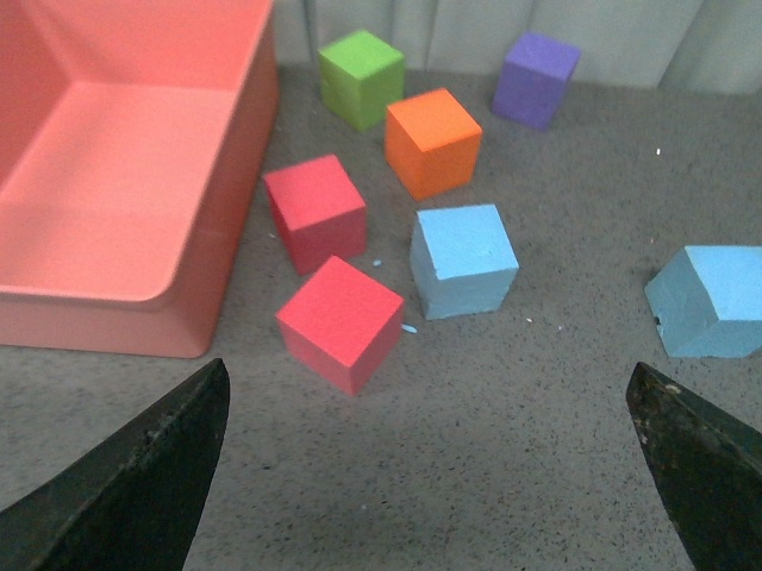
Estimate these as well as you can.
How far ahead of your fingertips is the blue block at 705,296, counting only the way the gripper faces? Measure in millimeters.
192 millimeters

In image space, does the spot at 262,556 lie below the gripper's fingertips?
yes

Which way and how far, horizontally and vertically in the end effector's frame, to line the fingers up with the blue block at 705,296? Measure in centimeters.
right: 20.8 centimeters / down: 9.0 centimeters

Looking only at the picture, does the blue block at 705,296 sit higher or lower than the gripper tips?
higher

